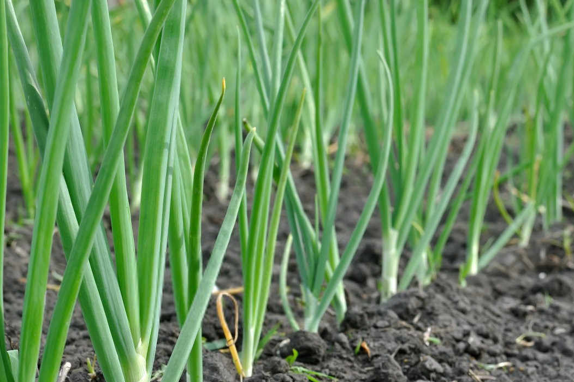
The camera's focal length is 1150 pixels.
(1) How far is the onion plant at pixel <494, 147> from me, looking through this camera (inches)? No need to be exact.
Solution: 47
